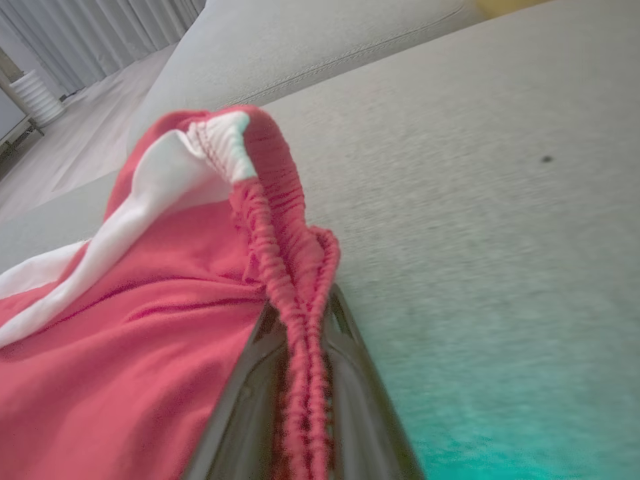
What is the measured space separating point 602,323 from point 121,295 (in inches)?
6.13

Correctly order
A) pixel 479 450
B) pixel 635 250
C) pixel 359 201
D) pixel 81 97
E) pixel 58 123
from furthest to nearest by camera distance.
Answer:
pixel 81 97 > pixel 58 123 > pixel 359 201 > pixel 635 250 > pixel 479 450

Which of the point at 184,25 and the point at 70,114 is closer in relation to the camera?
the point at 70,114

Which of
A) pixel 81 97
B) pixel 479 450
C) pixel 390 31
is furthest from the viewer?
pixel 81 97

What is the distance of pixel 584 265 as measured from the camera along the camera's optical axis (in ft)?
0.34

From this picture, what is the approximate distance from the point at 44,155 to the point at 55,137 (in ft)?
0.91

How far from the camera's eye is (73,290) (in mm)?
118

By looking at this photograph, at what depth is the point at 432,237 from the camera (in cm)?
12.7

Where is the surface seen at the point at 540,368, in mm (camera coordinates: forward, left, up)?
(89, -60, -35)

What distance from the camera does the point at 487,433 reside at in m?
0.08

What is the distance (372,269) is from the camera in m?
0.12

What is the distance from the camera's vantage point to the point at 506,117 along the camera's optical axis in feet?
0.54

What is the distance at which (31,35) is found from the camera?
290.4cm

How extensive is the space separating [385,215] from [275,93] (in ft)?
1.20

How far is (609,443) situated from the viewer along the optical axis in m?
0.07

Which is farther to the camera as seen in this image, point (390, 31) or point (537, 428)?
point (390, 31)

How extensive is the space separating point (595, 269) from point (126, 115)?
2.34 metres

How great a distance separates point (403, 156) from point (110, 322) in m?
0.15

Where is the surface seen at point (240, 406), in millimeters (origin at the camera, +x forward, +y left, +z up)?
(62, 16, -33)

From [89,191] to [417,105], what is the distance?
0.892ft

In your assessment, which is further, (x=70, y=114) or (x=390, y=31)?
(x=70, y=114)

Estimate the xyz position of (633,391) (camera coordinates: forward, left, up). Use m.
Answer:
(0.080, -0.078, -0.038)

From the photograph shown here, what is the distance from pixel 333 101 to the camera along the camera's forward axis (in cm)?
24.2
